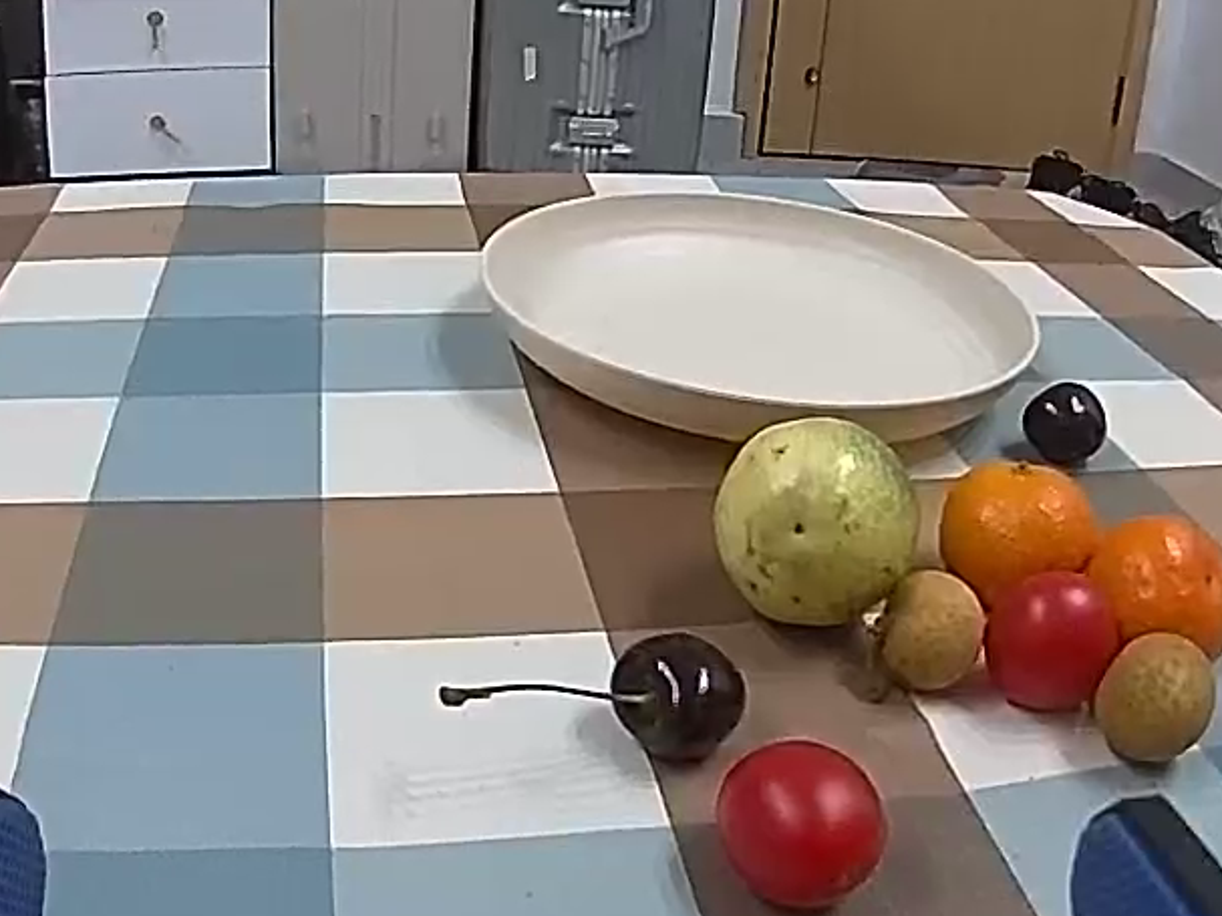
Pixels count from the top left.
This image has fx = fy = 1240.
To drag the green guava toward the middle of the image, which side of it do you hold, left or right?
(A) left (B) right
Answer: (A)
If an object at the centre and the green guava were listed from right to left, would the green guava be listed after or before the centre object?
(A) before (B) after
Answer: (A)
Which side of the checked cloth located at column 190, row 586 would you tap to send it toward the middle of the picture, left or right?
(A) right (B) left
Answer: (B)
